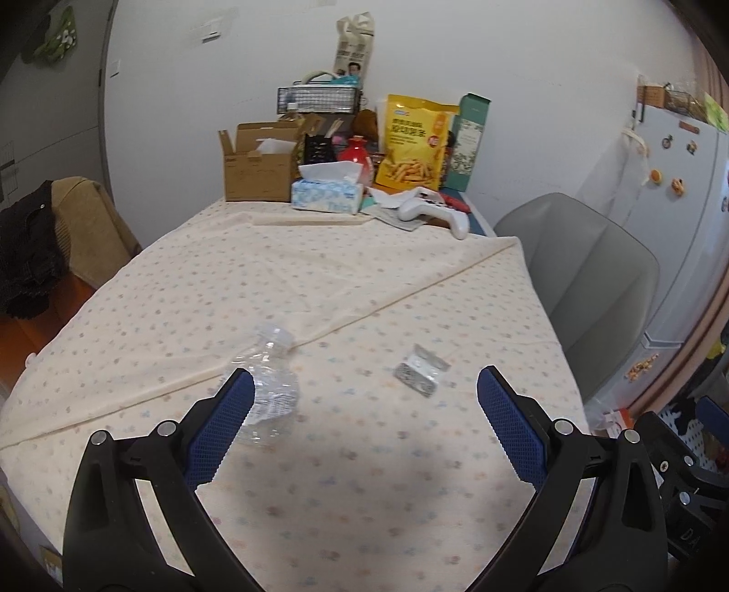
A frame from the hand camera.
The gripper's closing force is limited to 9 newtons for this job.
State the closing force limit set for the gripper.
9 newtons
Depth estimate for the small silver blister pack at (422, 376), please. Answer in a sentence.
The z-distance from the camera to the small silver blister pack at (422, 376) is 26 cm.
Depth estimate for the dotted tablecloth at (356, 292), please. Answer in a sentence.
From where the picture was taken, the dotted tablecloth at (356, 292) is about 35 cm away.
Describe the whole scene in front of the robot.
A table covered with a pale, speckled cloth has a clear plastic bottle and a small silvery packet on it, with dark gripper parts in the foreground. At the back, boxes, tissues, a yellow bag and other household items are gathered against a white wall. A grey chair and a pale fridge stand on the right, and clothes hang over something on the left.
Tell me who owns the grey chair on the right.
The photo can't show who owns the chair.
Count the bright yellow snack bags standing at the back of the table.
Just one
